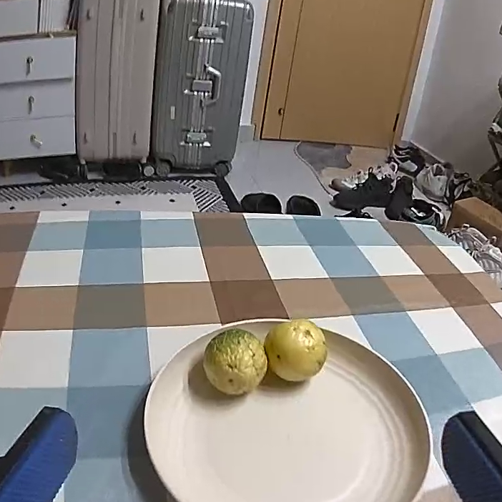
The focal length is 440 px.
Is the greener fruit located at [232, 359] narrower than a width of 3 in?
yes

Using the cream plate located at [307, 468] as the anchor, which vertical direction in the image is the greener fruit located at [232, 359]? Answer up or down.
up

